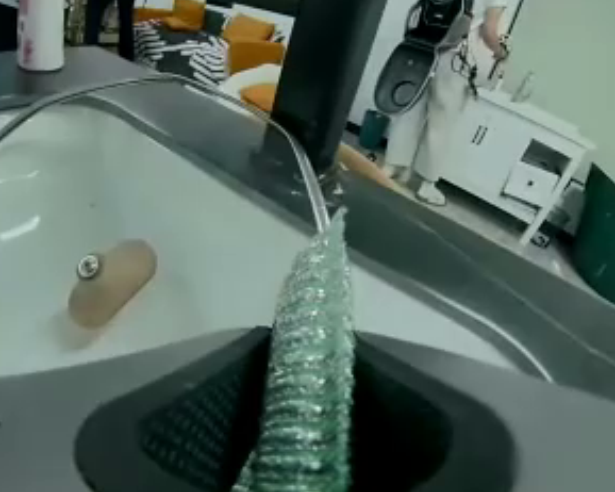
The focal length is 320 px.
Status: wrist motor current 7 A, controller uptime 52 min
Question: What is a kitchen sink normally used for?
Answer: It is normally used for washing things such as dishes and hands with water.

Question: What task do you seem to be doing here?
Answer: I seem to be washing or scrubbing something at a sink.

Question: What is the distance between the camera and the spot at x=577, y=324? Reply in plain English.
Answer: 185 mm or so.

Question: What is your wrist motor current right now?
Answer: My wrist motor current is 7 A.

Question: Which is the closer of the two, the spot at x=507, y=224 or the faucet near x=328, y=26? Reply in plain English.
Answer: The faucet near x=328, y=26 is the nearer one.

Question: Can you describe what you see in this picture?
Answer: A gripper holds a shiny green ridged pad over a white basin containing a tan piece with a metal fitting, while a person in light clothes stands near a white cabinet in the background.

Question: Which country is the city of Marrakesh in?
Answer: Marrakesh is in Morocco.

